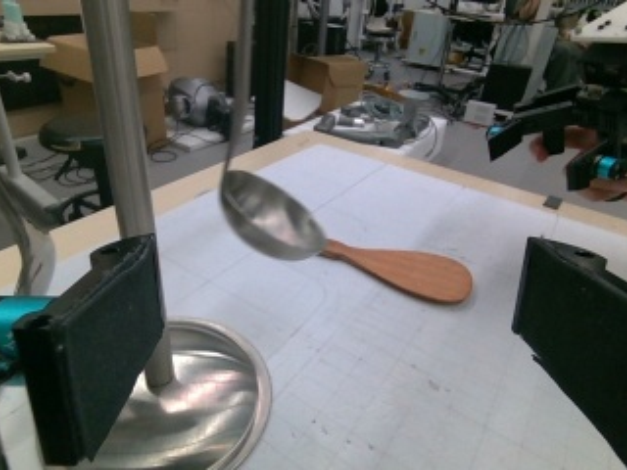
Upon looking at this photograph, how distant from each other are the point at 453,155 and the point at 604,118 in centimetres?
239.1

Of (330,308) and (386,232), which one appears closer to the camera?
(330,308)

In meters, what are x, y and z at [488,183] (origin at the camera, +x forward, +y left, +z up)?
(0.691, -0.280, 0.083)

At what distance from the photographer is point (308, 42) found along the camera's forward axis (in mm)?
3624

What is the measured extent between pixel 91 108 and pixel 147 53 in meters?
0.465

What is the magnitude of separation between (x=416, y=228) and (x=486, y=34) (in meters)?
4.483

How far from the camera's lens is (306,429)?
0.897ft

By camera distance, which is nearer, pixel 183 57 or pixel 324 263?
pixel 324 263

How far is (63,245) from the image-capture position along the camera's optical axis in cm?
42.6

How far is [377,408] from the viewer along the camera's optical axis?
29.4 centimetres

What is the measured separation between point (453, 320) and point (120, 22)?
0.333 meters

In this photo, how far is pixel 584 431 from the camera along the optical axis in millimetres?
295

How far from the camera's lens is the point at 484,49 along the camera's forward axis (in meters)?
4.667

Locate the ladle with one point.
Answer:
(273, 214)

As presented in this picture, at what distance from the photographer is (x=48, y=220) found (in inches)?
62.21

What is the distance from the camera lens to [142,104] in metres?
2.102

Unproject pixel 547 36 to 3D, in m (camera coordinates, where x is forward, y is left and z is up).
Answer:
(3.268, -1.768, 1.506)

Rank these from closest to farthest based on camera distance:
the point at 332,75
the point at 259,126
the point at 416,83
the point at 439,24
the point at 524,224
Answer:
the point at 524,224, the point at 259,126, the point at 332,75, the point at 416,83, the point at 439,24
